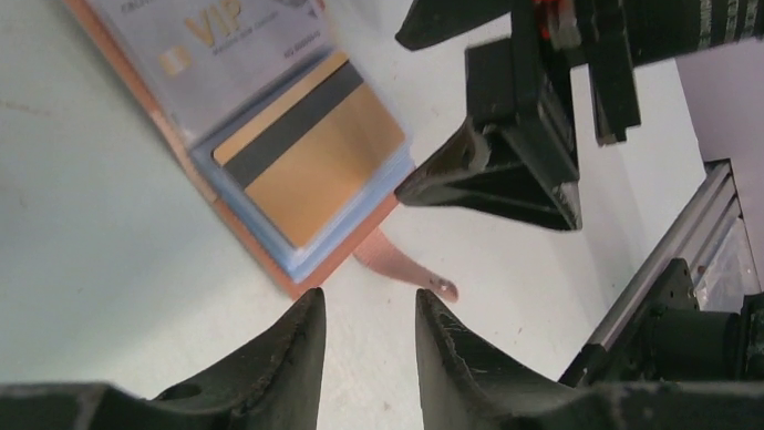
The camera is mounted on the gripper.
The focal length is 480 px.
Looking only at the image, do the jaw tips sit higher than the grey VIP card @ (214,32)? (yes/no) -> No.
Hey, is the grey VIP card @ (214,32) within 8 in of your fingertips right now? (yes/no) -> Yes.
